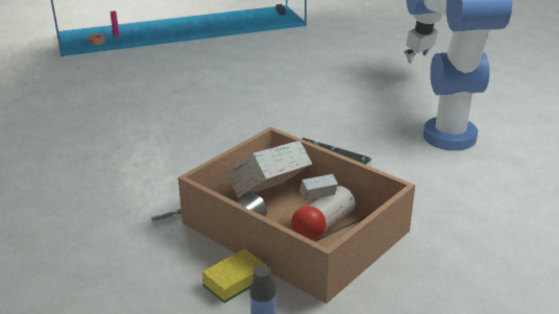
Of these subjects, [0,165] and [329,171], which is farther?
[0,165]

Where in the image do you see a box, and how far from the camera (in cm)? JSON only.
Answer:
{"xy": [318, 187], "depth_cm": 142.9}

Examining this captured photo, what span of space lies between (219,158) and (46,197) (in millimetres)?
433

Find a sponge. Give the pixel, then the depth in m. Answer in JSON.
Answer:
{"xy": [231, 275], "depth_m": 1.290}

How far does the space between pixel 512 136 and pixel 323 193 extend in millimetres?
674

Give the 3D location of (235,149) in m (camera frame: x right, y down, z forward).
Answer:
(-0.101, -0.016, 1.538)

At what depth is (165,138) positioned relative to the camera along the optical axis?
6.016ft

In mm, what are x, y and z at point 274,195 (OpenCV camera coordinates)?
(-11, 91, 1586)

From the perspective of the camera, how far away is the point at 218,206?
54.32 inches

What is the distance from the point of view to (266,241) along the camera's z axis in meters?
1.320

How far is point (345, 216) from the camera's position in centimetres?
151.3

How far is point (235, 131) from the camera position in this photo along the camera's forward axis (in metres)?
1.863

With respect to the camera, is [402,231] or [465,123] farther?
[465,123]

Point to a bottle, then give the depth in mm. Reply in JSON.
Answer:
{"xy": [263, 300], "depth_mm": 1170}

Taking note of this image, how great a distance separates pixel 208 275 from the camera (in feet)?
4.233

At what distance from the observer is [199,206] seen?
1425 millimetres

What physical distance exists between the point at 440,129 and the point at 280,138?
459 mm

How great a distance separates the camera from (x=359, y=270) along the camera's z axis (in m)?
1.337

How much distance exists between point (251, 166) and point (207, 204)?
127 millimetres
